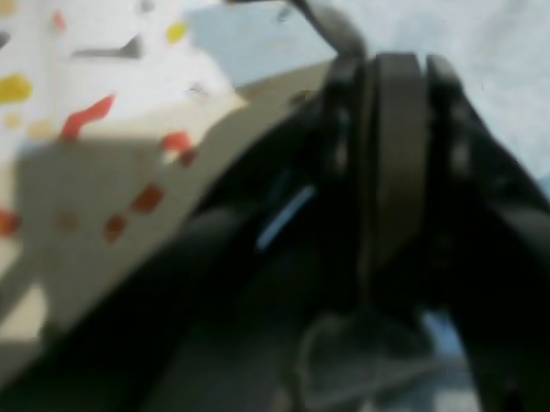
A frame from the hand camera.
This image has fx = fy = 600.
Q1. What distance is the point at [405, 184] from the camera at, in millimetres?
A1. 94 mm.

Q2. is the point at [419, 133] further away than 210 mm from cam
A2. No.

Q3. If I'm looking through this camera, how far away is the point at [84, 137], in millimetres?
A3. 205 mm.

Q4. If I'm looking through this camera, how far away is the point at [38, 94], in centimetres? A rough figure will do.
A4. 21 cm.

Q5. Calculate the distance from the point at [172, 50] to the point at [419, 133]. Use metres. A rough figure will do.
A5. 0.14 m.

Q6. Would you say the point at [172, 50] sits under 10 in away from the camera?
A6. Yes.

